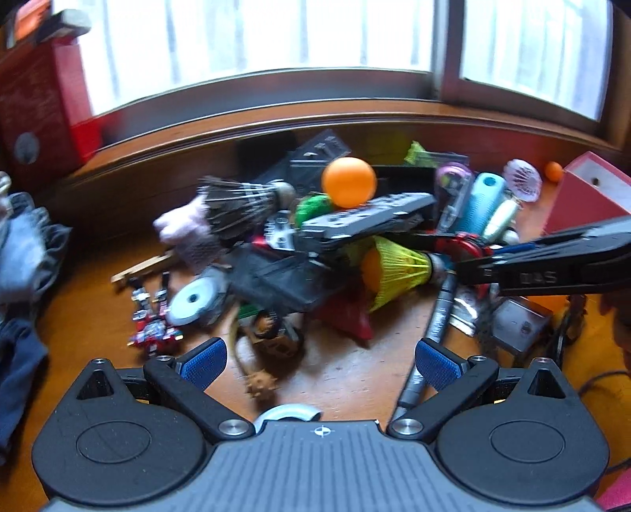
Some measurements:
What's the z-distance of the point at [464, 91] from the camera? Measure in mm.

416 millimetres

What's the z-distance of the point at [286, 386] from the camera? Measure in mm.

184 millimetres

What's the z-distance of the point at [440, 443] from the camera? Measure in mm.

50 millimetres

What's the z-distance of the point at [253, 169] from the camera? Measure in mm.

286 millimetres

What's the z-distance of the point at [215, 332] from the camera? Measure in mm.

215 millimetres

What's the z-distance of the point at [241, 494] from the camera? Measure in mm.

38 millimetres

